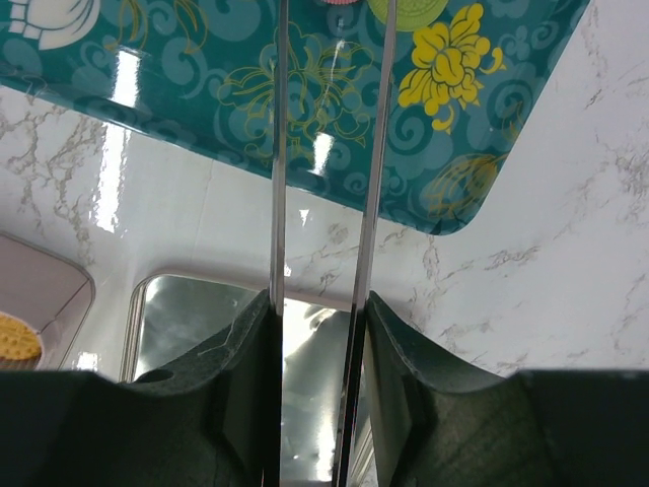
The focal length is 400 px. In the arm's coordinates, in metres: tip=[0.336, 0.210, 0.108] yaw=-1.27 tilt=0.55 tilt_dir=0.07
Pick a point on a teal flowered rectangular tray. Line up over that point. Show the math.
Teal flowered rectangular tray: pixel (174, 70)
Going straight down, the gripper lands at: (296, 227)
Offset right in the image: about -0.059 m
Offset up in the image: about 0.086 m
Image right, in the arm's axes = (cos(yaw), sin(yaw)) = (cos(-1.27), sin(-1.27)) = (0.296, -0.955)
Image up, in the arm's axes = (-sin(yaw), cos(yaw)) = (0.955, 0.296)
Move = offset right * image right + offset up * image up = -0.059 * (0.296, -0.955) + 0.086 * (0.955, 0.296) = (0.065, 0.082) m
Goal = tip + move = (0.336, 0.210) + (0.065, 0.082) = (0.401, 0.292) m
Distance to move = sqrt(0.065^2 + 0.082^2) = 0.105 m
Already lined up (within 0.02 m)? 0.105 >= 0.02, so no
